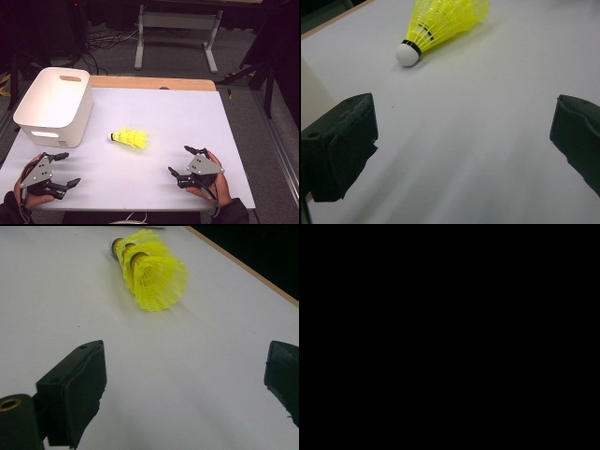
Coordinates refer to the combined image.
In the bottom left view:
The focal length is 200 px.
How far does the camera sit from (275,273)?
142.3 cm

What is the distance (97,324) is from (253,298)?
0.267 metres

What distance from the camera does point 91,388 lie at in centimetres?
8.3

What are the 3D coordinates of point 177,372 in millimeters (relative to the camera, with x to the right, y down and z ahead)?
(26, 32, 182)

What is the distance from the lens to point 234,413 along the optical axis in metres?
0.168

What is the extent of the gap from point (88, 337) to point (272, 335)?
0.239 m

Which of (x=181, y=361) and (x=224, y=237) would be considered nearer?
(x=181, y=361)

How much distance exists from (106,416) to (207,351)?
0.121 metres

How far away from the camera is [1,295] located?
0.635 ft

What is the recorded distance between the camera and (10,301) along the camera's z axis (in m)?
0.191

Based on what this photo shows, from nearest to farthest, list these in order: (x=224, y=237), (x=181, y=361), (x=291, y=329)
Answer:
1. (x=181, y=361)
2. (x=291, y=329)
3. (x=224, y=237)

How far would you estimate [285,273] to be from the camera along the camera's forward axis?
1381 mm

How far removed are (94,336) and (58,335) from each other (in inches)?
1.12

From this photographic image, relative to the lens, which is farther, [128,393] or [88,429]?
[128,393]

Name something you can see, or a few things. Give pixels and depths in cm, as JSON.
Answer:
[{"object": "shuttlecocks", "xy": [152, 270], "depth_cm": 23.7}]

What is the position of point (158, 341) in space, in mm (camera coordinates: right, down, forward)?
(9, 3, 204)

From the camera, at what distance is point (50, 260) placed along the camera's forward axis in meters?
0.252

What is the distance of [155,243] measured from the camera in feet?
0.751
